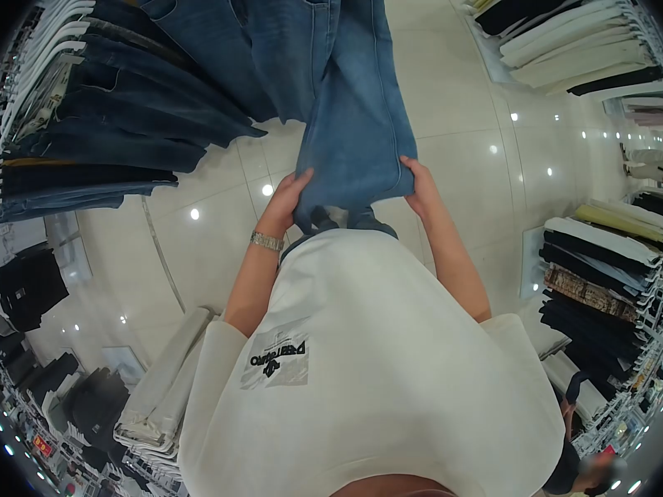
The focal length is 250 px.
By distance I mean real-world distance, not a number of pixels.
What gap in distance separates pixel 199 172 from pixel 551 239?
236.6 centimetres

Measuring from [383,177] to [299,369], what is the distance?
0.383 m

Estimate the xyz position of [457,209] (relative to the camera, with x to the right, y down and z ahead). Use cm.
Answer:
(81.0, -25.1, 147.3)

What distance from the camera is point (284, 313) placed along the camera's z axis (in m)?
0.316

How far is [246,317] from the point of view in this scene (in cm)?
41.4

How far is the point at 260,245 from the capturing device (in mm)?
460

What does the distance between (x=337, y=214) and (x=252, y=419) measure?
1.332 m

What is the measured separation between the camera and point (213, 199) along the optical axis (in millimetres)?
1421

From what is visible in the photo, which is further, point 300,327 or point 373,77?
point 373,77

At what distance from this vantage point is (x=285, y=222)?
1.610 ft

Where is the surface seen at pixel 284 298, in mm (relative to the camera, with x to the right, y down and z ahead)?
(-68, 71, 353)

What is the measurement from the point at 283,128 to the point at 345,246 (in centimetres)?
121.2

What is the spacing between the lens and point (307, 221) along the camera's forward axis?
517 millimetres

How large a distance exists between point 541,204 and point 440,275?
1660 millimetres

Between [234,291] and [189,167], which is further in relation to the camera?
[189,167]

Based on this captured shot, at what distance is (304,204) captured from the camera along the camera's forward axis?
0.487m

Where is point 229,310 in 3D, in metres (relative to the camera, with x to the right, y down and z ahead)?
(-0.182, 0.110, 0.418)

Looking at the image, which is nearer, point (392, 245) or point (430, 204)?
point (392, 245)

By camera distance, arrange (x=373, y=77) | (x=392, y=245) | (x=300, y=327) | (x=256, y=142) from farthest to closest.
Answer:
(x=256, y=142) > (x=373, y=77) > (x=392, y=245) > (x=300, y=327)

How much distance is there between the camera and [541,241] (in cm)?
131.9

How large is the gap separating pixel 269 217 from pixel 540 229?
1.720 metres

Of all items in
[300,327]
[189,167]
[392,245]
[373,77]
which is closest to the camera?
[300,327]

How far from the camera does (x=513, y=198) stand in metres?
1.448
